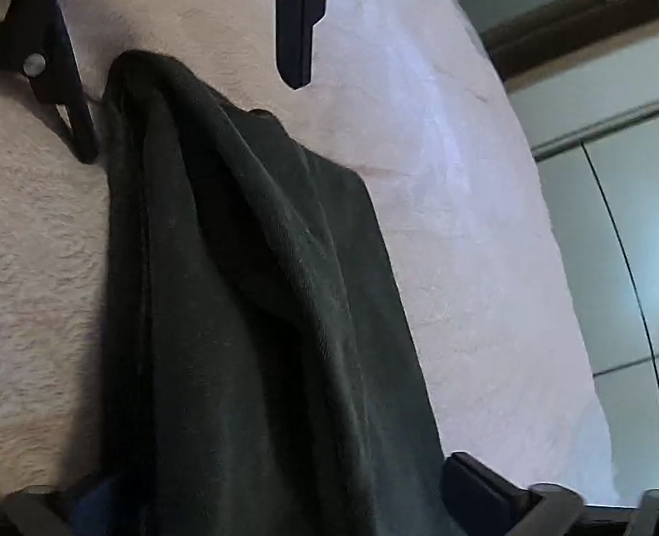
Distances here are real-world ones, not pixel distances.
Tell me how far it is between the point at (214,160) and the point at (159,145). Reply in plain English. Straight-line distance, the point at (214,160) to the point at (159,145): 2.0 cm.
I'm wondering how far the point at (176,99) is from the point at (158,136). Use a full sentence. The Euclidean distance from the point at (158,136) to the point at (176,99) measures 1.9 cm.
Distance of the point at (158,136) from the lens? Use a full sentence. In this image, the depth of the point at (158,136) is roughly 17.4 cm.
